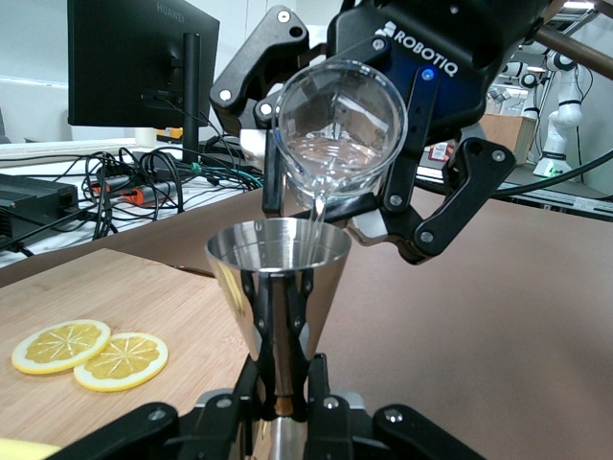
Question: Can you tell if the point at <118, 425> is more than 20 centimeters away from the camera? Return JSON.
Answer: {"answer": false}

Question: Given the point at <374, 310> and the point at <465, 190>, return the one closer to the camera. Return JSON.
Answer: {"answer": "point at <465, 190>"}

Question: Depth of the point at <558, 219> from the viewer? In centimeters, please. Return JSON.
Answer: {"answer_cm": 105.2}

Question: Need to know the nearer one: the point at <200, 302> or the point at <116, 172>. Return JSON.
Answer: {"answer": "point at <200, 302>"}

